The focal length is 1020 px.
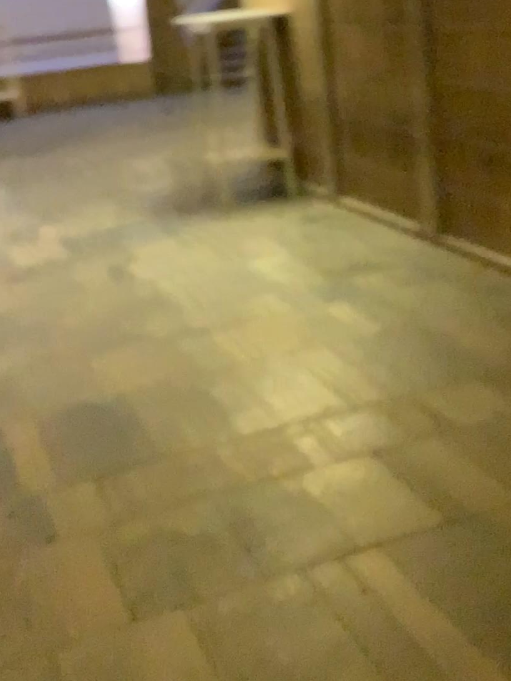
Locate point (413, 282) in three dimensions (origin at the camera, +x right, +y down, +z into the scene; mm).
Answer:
(695, -258, 4455)

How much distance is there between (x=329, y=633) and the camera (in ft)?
7.39

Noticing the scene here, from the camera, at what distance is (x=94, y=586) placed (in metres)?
2.53

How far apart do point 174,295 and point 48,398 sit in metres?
1.11

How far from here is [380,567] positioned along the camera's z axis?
2460 mm

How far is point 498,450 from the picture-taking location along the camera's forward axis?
2931 millimetres

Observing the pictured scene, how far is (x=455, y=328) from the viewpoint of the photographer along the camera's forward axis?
3858mm

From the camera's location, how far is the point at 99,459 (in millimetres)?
3193

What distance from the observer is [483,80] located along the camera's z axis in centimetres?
425

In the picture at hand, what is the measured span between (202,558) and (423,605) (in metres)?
0.58

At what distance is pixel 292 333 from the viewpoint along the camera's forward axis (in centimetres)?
405

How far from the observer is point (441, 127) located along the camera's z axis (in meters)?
4.58

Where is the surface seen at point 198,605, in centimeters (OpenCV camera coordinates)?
(-13, 61, 241)

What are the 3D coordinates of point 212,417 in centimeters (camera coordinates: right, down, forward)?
(-14, 25, 339)
